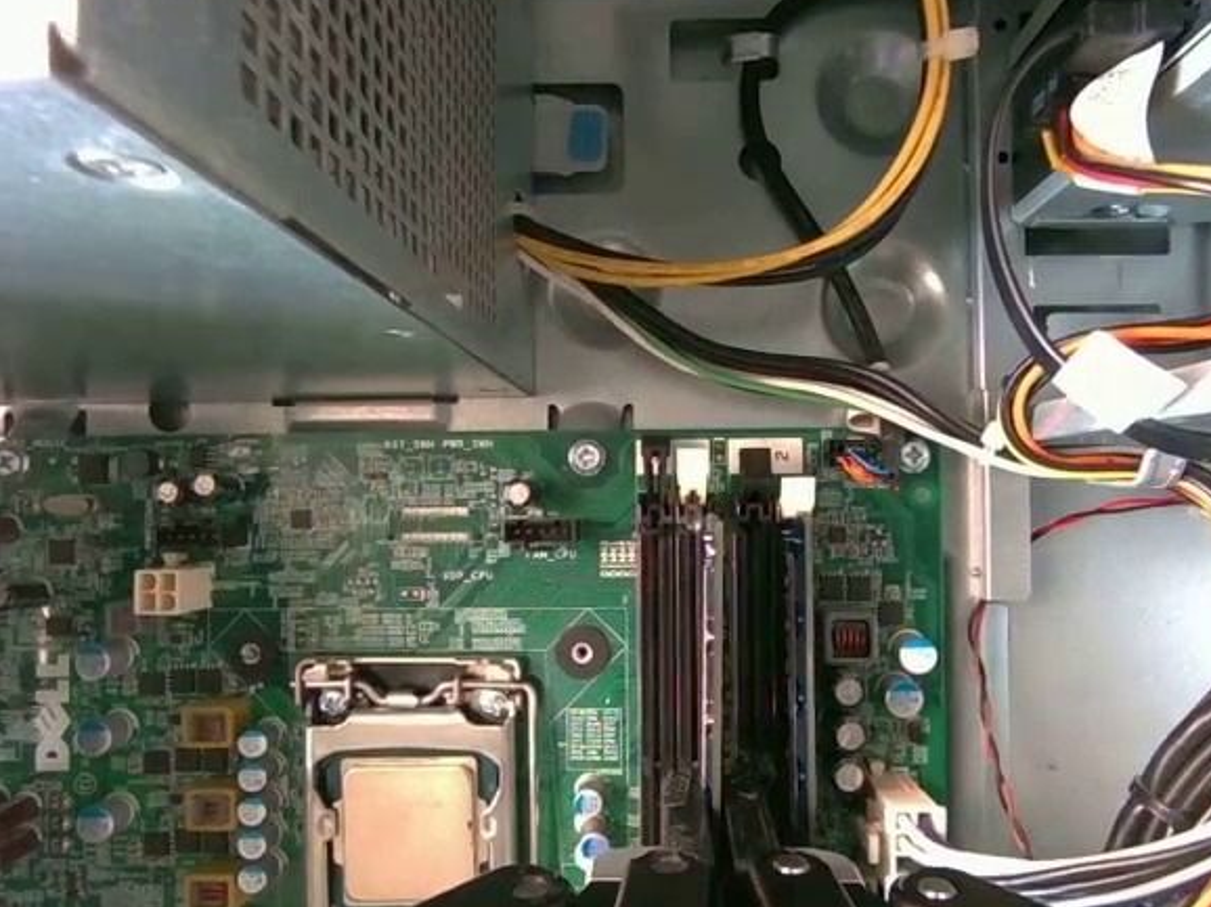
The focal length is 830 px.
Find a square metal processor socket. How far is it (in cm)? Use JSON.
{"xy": [405, 845], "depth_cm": 17.9}
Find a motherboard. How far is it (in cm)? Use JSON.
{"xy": [321, 677], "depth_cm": 18.3}
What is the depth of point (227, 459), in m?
0.187
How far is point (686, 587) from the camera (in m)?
0.172
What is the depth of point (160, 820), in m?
0.186
